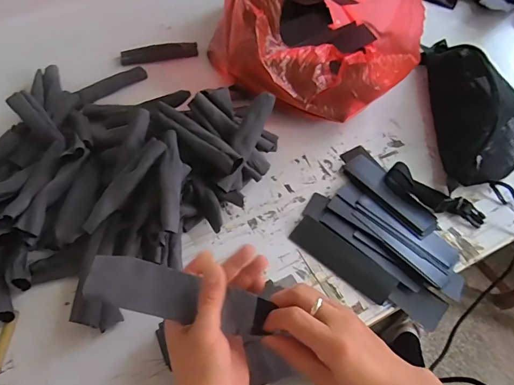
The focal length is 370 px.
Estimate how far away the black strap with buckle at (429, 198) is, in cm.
55.5
